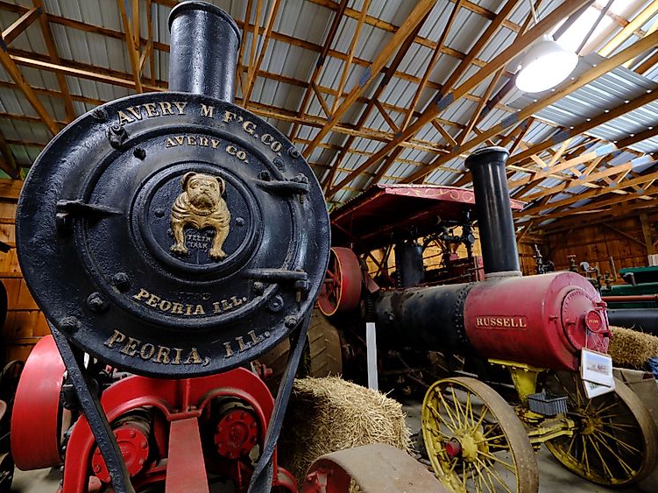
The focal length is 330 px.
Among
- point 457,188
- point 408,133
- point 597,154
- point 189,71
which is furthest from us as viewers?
point 597,154

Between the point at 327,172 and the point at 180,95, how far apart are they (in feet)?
27.5

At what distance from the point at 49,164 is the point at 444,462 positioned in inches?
124

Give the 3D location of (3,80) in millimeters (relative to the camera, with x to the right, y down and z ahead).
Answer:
(-5264, -2679, 5178)

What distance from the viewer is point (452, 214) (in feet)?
14.5

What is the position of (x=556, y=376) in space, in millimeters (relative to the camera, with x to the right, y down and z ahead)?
(1940, 1108, 2930)

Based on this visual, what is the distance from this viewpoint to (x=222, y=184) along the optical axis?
1188 mm

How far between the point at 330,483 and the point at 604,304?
2.35m

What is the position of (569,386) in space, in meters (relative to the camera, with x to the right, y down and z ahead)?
(2.37, 1.39, 3.40)

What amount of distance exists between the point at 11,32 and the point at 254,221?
15.8 feet

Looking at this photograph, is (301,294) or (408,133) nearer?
(301,294)

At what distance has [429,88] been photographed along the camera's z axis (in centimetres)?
676

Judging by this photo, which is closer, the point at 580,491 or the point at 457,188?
the point at 580,491

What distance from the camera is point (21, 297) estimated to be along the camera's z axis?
20.5 ft

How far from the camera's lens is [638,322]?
200 inches

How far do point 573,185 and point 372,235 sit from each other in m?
7.90

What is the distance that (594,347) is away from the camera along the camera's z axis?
241 cm

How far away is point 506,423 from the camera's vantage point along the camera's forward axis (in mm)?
2197

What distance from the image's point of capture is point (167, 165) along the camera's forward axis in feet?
3.74

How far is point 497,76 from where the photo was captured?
580 cm

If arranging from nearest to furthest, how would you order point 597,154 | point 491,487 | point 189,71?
point 189,71, point 491,487, point 597,154

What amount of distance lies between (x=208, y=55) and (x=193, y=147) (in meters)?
0.63

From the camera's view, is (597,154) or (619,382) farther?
(597,154)
